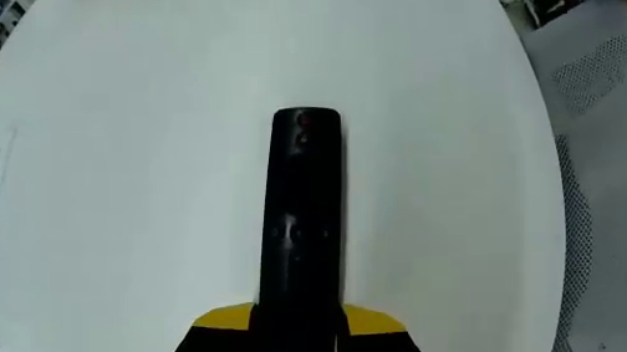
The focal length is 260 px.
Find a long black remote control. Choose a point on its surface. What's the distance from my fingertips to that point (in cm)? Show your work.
Where the fingertips would meet: pixel (298, 278), depth ≈ 12.4 cm
Long black remote control: pixel (297, 309), depth ≈ 10.6 cm
Forward = object depth - fingertip depth = 10.6 - 12.4 = -1.8 cm
Right of the fingertips ≈ 0.0 cm
Down from the fingertips ≈ 0.8 cm
Total distance = sqrt(forward^2 + right^2 + down^2) = sqrt((-1.8)^2 + 0.0^2 + 0.8^2) = 2.0 cm
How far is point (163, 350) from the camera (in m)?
0.118
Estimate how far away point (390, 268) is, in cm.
13.1
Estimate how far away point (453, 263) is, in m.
0.129
